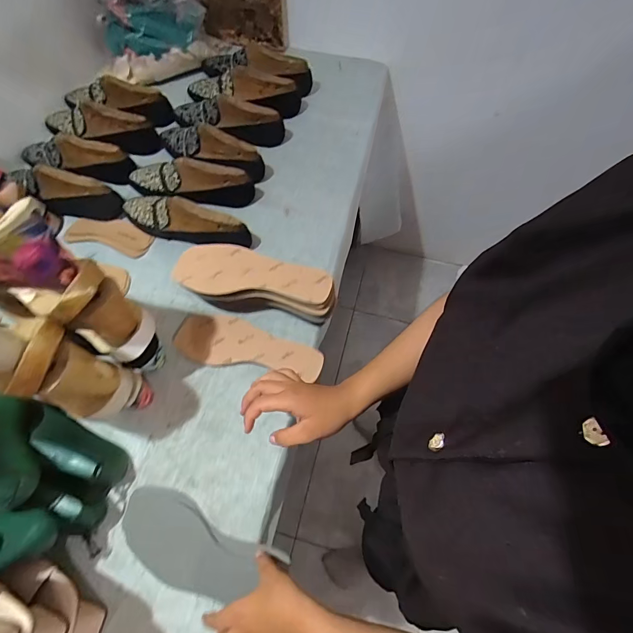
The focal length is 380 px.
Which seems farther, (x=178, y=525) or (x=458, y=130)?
(x=458, y=130)

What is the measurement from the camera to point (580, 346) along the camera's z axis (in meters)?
0.223

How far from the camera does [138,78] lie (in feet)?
2.803

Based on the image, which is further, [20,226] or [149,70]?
[149,70]

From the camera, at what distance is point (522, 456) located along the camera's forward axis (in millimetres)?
218

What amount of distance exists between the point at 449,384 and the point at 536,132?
105.4cm

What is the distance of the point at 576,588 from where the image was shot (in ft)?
0.588

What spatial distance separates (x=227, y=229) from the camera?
66.2 centimetres

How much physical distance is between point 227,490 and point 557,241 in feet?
1.649

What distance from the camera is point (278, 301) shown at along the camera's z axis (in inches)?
23.67

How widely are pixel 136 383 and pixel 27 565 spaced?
0.230 meters

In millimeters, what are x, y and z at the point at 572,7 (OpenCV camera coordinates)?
(501, -604, 745)

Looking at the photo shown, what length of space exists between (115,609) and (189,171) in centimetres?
67.4

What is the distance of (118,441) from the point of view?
0.576 metres

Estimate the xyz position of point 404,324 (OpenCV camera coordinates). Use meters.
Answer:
(0.340, 0.030, 1.468)

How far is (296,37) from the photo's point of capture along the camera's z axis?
0.867 m

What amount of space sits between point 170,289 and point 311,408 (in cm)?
38.0

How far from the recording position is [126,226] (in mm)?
717

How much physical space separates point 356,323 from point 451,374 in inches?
45.40

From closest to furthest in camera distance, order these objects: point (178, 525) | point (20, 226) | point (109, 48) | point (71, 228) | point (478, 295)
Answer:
point (478, 295), point (20, 226), point (178, 525), point (71, 228), point (109, 48)

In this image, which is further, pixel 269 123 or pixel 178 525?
pixel 269 123

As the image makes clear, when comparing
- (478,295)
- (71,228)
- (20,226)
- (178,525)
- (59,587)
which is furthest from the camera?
(71,228)

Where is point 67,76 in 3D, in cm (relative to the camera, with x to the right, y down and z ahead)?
(-53.5, -51.6, 81.7)
